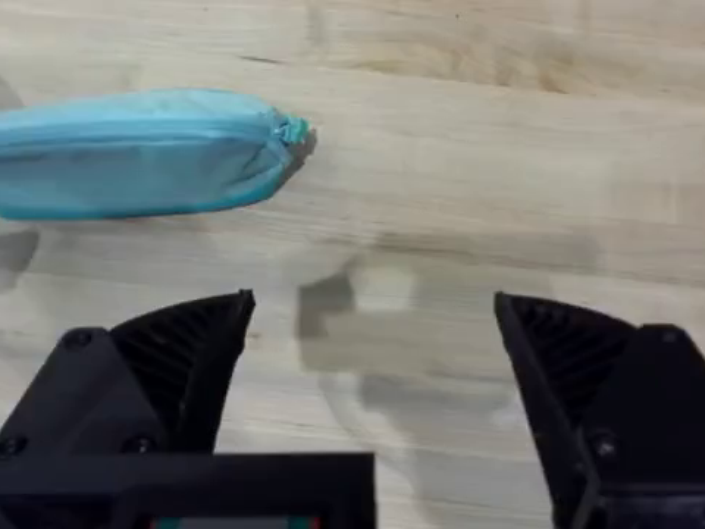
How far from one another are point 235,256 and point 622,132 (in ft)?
1.019

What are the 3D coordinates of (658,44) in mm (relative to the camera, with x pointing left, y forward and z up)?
(-236, 405, 169)

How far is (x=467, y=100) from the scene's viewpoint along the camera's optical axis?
0.409m

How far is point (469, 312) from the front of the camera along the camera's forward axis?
1.336 ft

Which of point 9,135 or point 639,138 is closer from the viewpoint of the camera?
point 9,135

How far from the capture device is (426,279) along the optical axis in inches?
16.09

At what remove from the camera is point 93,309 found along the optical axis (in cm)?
41.8

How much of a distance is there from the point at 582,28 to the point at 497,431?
12.43 inches

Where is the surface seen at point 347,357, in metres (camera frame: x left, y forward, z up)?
(0.004, 0.411, -0.071)

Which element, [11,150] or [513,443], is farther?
[513,443]

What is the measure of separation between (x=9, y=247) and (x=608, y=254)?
459 millimetres

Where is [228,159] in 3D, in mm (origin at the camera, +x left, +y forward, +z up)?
(80, 349, 68)

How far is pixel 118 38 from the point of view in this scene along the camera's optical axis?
1.373 feet

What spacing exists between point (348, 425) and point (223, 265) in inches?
6.09

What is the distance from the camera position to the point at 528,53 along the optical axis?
1.339ft

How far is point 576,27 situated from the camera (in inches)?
16.02

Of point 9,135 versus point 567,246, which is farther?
point 567,246

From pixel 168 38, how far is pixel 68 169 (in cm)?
14.0

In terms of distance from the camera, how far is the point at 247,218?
1.358 ft

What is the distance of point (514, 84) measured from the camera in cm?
40.8

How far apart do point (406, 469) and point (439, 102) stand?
0.282 meters
